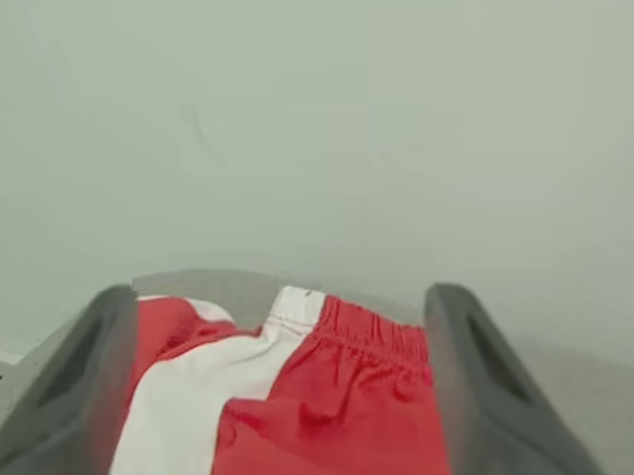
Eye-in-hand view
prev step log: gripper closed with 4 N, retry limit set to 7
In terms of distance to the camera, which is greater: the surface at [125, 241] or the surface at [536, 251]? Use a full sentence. From the camera's viewpoint, the farther of the surface at [125, 241] and the surface at [536, 251] is the surface at [125, 241].
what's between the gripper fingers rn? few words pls red and white fabric
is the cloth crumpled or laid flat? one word Crumpled
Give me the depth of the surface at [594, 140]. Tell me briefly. The surface at [594, 140] appears at a camera distance of 0.449m.
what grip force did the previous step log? The previous step logged a grip force of 4 N.
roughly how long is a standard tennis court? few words about 23.8 metres
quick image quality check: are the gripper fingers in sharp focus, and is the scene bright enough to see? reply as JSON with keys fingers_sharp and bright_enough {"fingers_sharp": false, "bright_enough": true}
